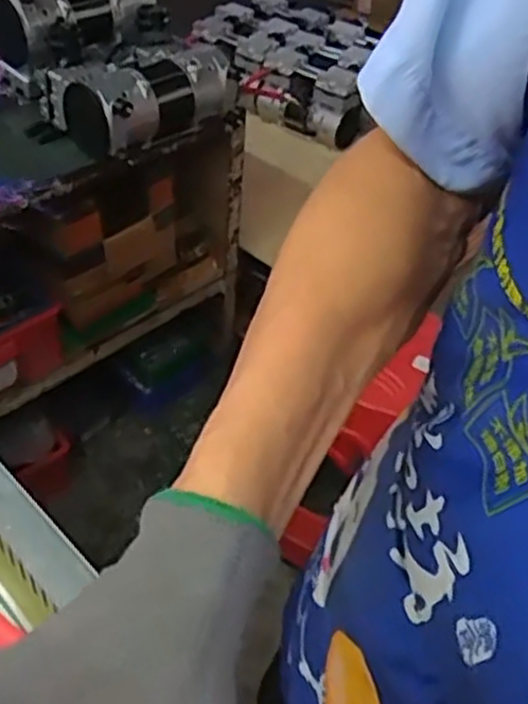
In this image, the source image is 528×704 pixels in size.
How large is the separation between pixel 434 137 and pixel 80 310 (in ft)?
3.668

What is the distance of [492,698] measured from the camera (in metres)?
0.278

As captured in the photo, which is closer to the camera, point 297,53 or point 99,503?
point 99,503

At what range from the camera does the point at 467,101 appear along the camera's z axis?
12.52 inches

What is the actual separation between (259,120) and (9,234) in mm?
1291

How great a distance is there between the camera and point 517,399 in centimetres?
26.8

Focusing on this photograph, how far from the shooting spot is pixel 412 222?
0.343 meters

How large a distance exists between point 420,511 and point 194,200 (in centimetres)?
122.4

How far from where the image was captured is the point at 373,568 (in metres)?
0.440

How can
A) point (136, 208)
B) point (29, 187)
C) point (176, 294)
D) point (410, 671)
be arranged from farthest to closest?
point (176, 294), point (136, 208), point (29, 187), point (410, 671)

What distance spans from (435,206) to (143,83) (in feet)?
3.102

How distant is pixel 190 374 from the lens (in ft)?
6.370

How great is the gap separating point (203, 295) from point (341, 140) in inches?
33.37

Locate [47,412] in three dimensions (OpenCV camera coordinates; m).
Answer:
(-0.466, 0.128, 1.584)

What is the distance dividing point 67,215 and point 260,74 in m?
1.195

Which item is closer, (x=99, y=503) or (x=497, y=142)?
(x=497, y=142)

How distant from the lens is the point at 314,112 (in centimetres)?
212.7

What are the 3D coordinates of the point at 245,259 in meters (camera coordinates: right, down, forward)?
(-0.047, -0.236, 1.839)

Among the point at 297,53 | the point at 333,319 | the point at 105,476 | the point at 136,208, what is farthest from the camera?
the point at 297,53

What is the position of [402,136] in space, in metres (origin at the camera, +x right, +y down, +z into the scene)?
(0.064, -0.100, 0.334)

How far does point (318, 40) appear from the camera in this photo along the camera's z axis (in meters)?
2.337

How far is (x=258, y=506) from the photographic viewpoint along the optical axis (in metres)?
0.254
